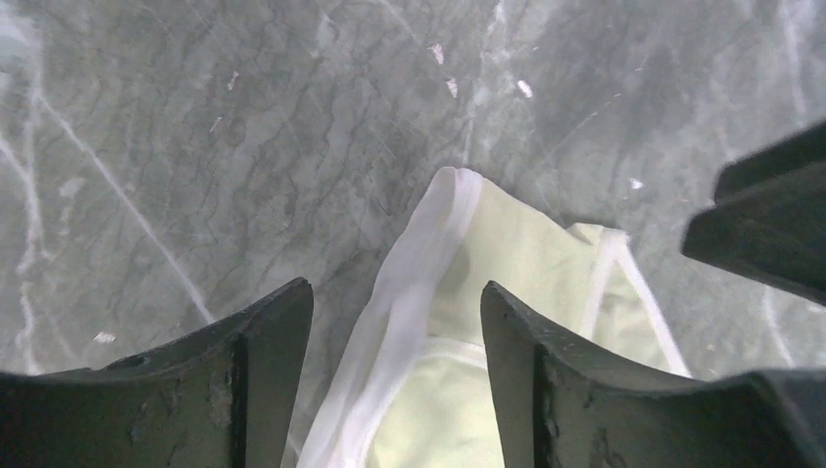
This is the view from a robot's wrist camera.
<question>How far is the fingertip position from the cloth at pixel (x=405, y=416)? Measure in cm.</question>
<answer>6.1</answer>
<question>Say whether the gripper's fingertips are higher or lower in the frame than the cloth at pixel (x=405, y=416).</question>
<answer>higher</answer>
